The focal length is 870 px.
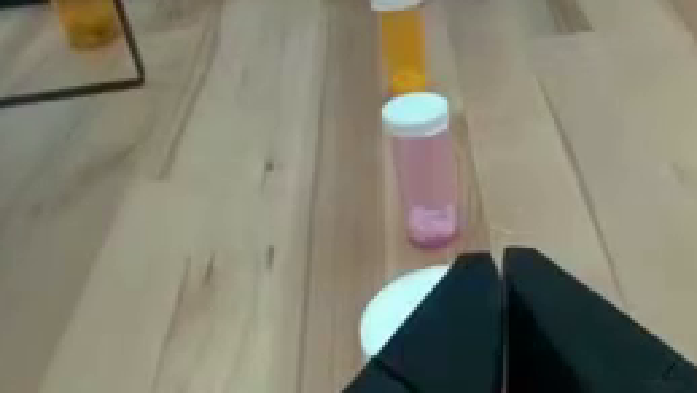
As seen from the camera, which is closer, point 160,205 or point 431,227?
point 431,227

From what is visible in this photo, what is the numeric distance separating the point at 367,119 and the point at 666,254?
19.0 centimetres

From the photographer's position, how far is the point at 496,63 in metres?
0.507

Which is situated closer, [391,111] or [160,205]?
[391,111]

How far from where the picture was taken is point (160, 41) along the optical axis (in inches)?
24.56

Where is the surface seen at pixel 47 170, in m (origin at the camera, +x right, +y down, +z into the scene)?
(-0.163, -0.015, 0.488)

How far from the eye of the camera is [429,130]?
335 mm

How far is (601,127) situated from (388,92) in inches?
5.05

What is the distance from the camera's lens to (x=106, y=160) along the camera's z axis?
0.486 meters

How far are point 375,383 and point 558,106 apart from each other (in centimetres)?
39.9

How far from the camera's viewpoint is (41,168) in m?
0.492

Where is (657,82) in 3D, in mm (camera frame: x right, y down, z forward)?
(167, -61, 455)

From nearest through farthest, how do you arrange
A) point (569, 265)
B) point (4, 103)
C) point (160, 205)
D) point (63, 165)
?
1. point (569, 265)
2. point (160, 205)
3. point (63, 165)
4. point (4, 103)

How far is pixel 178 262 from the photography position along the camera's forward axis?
39.1 cm

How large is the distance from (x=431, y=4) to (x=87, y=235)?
0.297 meters

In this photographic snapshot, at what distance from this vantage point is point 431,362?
0.075 m

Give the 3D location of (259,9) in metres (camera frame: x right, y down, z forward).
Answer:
(-0.065, -0.139, 0.645)

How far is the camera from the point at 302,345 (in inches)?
13.12

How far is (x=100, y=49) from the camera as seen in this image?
0.630 metres

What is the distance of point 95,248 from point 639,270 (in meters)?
0.243

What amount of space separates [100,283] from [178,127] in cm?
13.9

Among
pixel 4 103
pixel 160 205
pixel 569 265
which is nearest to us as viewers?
pixel 569 265

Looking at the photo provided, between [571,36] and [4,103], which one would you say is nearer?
[571,36]
